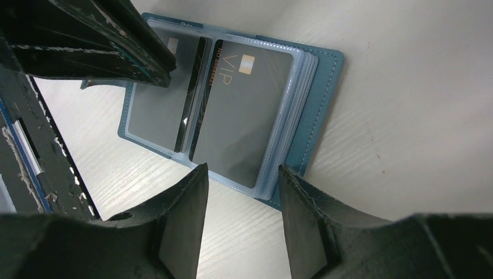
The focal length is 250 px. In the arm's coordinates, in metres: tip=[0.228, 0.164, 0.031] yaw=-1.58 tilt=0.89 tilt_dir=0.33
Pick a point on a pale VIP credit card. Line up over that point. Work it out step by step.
Pale VIP credit card: pixel (249, 71)
Spot straight below the gripper: (251, 165)
Gap right in the image ≈ -0.001 m
Gap up in the image ≈ 0.060 m
Image right, in the arm's axes = (cos(yaw), sin(yaw)) = (cos(-1.58), sin(-1.58)) = (-0.009, -1.000)
Image up, in the arm's axes = (-sin(yaw), cos(yaw)) = (1.000, -0.009)
Move = gap right × image right + gap up × image up = -0.001 × (-0.009, -1.000) + 0.060 × (1.000, -0.009) = (0.060, 0.000) m
New position = tip + move = (0.228, 0.164) + (0.060, 0.000) = (0.288, 0.164) m
Length of the move = √(0.060² + 0.000²) = 0.060 m
Lined up already (within 0.02 m)? 0.060 ≥ 0.02, so no
